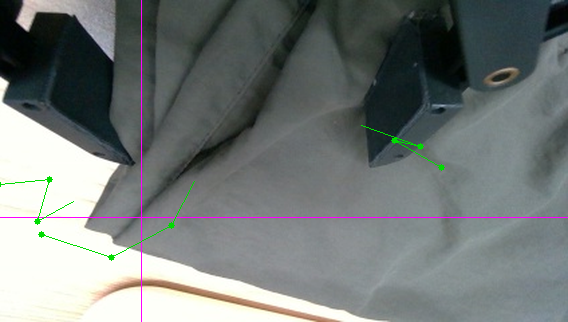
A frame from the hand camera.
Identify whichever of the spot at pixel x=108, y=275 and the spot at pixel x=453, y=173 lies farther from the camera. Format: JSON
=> {"result": "spot at pixel x=108, y=275"}
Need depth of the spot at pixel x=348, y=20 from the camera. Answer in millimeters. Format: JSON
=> {"result_mm": 75}
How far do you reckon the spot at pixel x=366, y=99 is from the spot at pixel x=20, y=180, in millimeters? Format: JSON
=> {"result_mm": 132}
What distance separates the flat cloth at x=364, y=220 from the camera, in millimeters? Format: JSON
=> {"result_mm": 104}
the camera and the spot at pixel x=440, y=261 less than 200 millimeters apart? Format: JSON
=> {"result": true}
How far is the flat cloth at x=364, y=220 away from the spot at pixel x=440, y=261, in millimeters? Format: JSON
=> {"result_mm": 47}
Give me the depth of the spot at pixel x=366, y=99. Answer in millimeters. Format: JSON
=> {"result_mm": 87}
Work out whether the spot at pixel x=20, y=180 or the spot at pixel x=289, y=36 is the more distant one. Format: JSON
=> {"result": "spot at pixel x=20, y=180"}
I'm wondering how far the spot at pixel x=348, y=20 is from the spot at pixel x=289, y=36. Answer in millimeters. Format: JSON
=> {"result_mm": 15}
